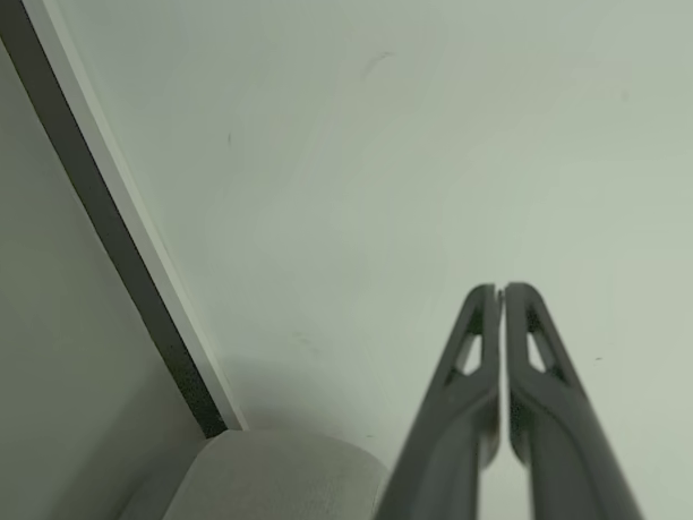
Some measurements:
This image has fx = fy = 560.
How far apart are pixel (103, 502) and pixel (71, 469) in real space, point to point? 7.0 cm
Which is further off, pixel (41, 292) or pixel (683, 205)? pixel (41, 292)
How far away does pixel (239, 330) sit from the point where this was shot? 80.6 cm
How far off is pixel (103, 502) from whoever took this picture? 74.7 cm
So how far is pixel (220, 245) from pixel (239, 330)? 13.7 cm
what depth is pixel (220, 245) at 72.9 cm
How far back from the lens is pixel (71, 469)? 70.8 cm
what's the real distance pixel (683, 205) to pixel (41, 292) 70.9 cm
